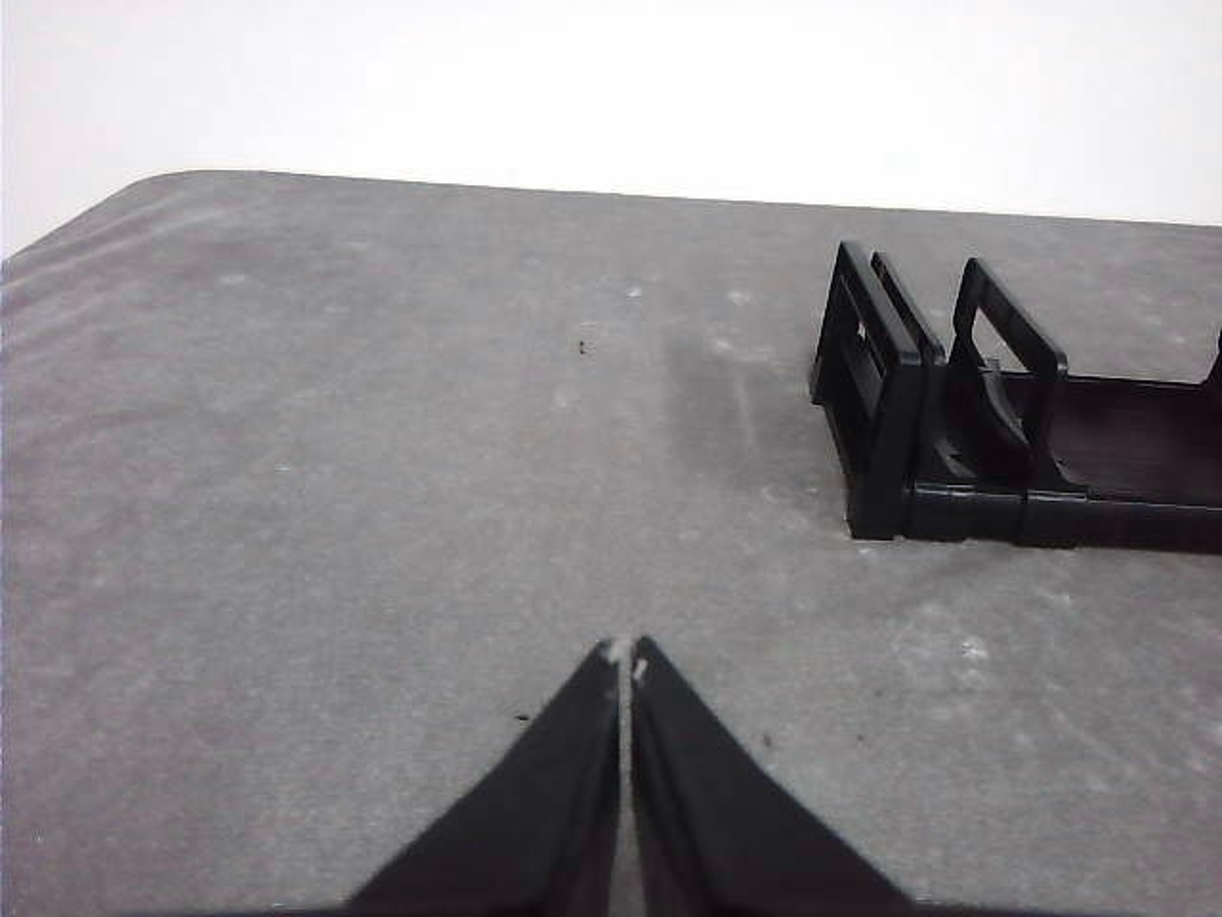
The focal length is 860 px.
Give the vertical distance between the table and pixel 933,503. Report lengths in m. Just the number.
0.016
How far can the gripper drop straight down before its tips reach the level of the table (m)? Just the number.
0.115
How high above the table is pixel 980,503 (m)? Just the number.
0.016
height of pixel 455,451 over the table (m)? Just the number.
0.000
